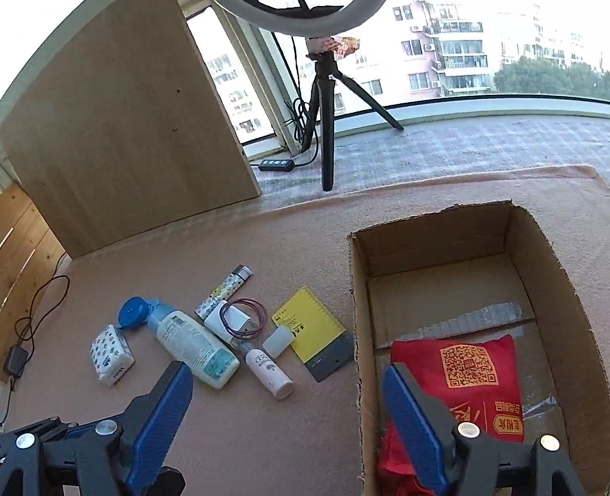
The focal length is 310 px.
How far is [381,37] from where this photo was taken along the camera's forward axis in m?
0.44

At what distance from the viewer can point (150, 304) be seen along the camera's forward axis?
0.39 metres

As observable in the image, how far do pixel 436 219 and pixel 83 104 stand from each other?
560mm

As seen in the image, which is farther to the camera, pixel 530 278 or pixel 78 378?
pixel 78 378

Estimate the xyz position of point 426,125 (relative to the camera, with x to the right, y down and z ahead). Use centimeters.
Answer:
(21.3, -21.8, 48.3)

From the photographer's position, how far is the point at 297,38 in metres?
0.43

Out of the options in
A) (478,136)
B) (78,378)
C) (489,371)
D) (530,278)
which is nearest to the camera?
(489,371)

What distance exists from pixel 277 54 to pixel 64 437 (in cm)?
55.0

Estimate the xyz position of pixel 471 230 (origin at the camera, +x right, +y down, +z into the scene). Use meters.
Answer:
(0.155, -0.020, 0.258)

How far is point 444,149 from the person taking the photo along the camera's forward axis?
0.42 meters

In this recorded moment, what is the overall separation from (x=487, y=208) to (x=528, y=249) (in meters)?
0.05

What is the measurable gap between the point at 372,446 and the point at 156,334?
0.27 meters

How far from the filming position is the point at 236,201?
19.37 inches

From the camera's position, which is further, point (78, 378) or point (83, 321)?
point (83, 321)

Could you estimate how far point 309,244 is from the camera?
0.37m

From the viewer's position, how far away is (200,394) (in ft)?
0.90

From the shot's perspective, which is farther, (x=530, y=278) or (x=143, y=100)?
(x=143, y=100)

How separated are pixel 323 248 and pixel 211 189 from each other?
0.23 meters

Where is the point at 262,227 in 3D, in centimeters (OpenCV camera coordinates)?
(-5.9, -2.8, 42.1)

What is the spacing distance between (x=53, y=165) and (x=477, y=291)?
2.422ft

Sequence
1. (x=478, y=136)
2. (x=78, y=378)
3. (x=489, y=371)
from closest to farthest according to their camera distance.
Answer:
(x=489, y=371), (x=78, y=378), (x=478, y=136)

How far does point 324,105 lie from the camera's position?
39.1cm

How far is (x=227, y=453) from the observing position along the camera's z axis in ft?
0.73
